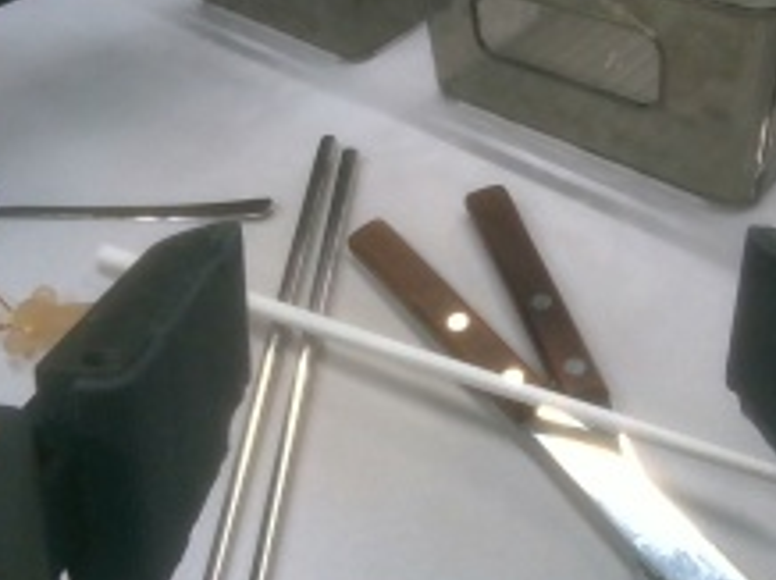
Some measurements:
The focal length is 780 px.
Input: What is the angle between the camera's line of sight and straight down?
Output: About 45°
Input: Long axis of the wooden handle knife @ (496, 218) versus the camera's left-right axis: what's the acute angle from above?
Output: About 79°
